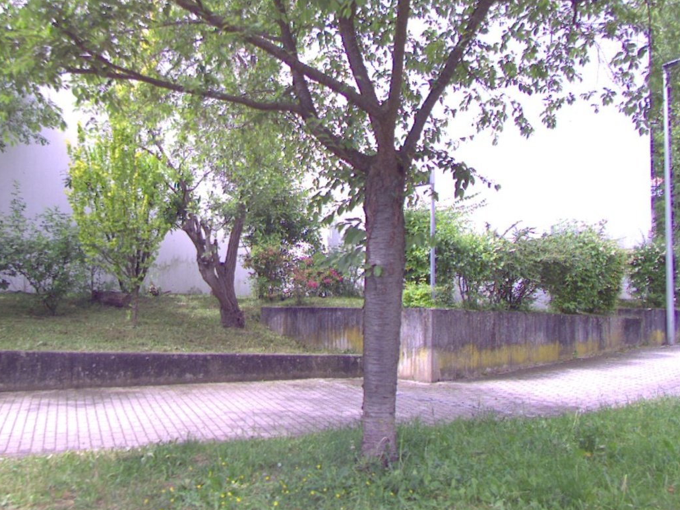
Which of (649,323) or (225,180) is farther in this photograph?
(649,323)

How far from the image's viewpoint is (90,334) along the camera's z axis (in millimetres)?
9388

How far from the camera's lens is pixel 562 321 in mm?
12526

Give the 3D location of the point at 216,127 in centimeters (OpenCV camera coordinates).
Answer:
(-151, -151, 790)

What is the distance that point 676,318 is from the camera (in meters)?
15.8

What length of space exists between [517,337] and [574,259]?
1743mm

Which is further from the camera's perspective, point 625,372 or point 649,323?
point 649,323

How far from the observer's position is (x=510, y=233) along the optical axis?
40.5 ft

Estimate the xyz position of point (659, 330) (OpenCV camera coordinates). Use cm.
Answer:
(669, 157, 1555)

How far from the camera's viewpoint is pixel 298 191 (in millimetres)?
10789

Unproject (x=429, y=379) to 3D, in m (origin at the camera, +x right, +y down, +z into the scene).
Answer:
(1.19, 1.65, 9.36)

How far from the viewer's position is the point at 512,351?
11051mm

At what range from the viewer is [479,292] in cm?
1216

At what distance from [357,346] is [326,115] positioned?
20.7 ft

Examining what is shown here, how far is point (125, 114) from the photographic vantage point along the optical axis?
17.6 feet

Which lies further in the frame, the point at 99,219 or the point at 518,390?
the point at 99,219

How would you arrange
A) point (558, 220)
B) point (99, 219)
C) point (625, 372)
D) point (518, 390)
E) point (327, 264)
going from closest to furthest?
point (327, 264), point (518, 390), point (99, 219), point (625, 372), point (558, 220)

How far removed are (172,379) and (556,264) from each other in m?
6.81

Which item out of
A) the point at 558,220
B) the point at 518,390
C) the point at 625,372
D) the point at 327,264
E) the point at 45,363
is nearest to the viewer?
the point at 327,264

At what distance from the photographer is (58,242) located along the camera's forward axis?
34.4 ft

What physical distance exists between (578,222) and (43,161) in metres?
11.4

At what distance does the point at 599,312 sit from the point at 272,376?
24.3 ft

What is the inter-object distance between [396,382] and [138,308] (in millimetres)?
5486
